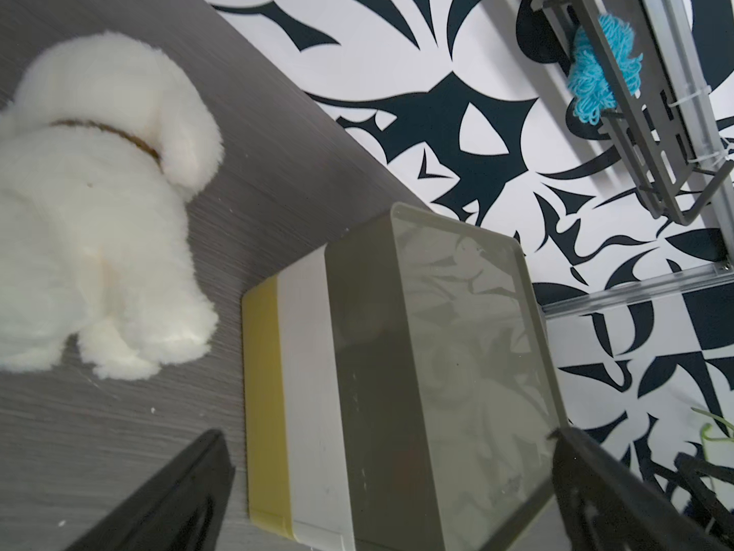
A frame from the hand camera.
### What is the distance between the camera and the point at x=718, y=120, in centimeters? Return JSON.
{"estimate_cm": 46.0}

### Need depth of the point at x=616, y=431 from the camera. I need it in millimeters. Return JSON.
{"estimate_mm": 769}

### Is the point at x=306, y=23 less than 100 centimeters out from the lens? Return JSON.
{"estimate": true}

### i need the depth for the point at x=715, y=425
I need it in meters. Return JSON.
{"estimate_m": 0.646}

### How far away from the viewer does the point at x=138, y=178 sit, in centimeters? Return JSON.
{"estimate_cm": 21.7}

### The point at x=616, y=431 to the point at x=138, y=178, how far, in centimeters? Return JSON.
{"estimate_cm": 98.0}

